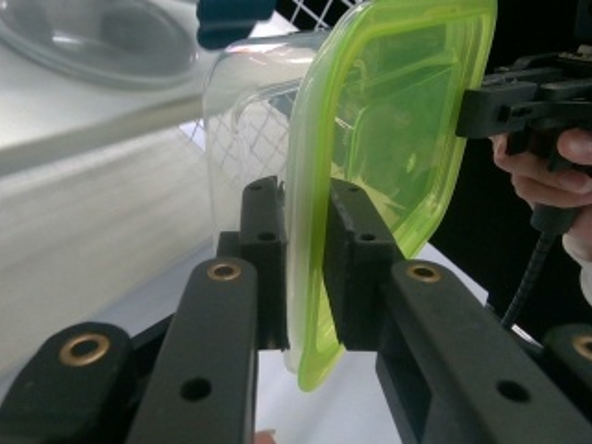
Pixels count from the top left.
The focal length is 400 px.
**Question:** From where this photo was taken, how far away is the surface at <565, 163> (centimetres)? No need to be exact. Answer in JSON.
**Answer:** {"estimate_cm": 23}

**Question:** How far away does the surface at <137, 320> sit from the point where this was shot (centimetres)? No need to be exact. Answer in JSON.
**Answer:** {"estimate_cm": 33}

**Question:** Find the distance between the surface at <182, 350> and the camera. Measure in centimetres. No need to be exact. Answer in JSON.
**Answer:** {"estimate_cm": 6}

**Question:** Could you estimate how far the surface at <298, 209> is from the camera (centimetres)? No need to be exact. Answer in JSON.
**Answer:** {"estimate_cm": 10}

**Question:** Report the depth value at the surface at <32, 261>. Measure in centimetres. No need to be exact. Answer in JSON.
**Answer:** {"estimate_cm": 30}

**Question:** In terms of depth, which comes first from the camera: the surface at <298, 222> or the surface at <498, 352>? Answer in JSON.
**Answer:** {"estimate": "surface at <498, 352>"}

